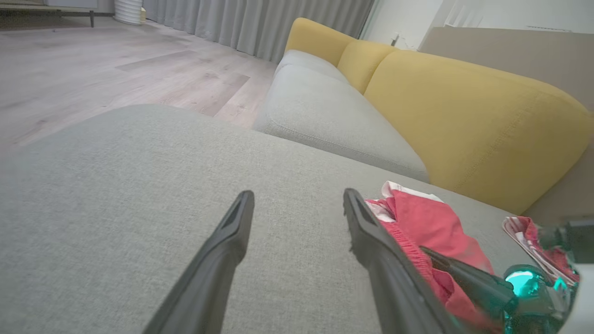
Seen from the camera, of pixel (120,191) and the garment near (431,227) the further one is the garment near (431,227).
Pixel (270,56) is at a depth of 339.8 cm.
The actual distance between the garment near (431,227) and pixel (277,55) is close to 368.4 cm.
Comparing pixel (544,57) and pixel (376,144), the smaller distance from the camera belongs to pixel (376,144).
